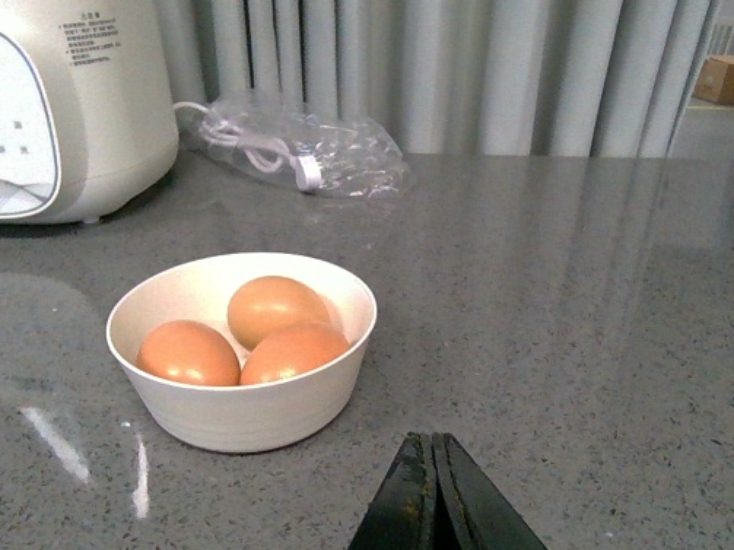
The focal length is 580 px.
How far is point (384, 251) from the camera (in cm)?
43.5
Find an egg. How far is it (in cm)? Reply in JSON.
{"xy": [184, 352], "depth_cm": 24.1}
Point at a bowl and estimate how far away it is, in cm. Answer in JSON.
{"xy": [272, 415], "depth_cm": 22.7}
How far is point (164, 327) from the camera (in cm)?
25.7
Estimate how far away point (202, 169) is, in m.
0.596
